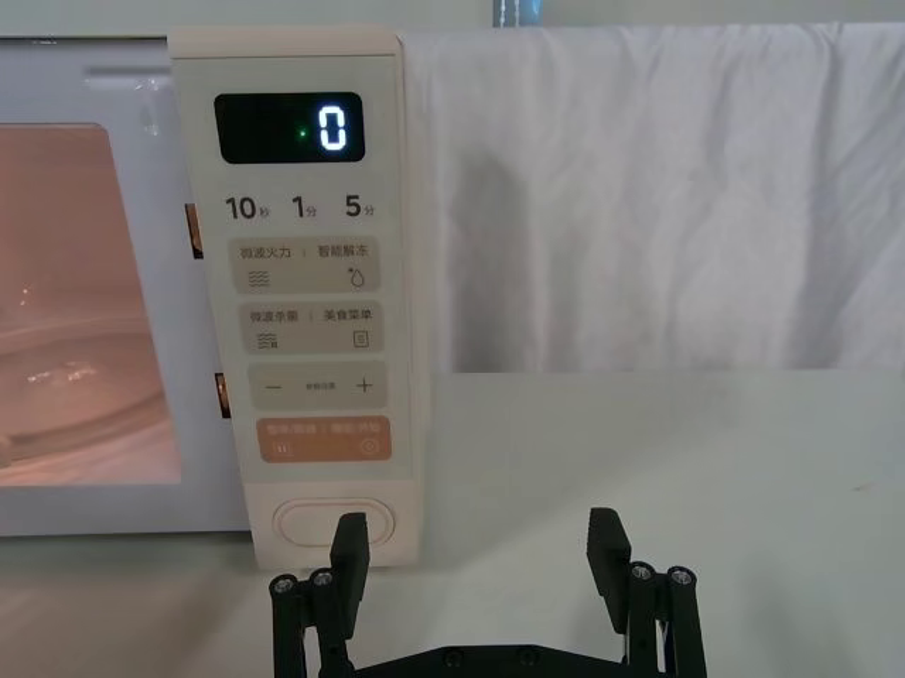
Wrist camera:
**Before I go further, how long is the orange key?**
Tip to tip, the orange key measures about 5.9 cm.

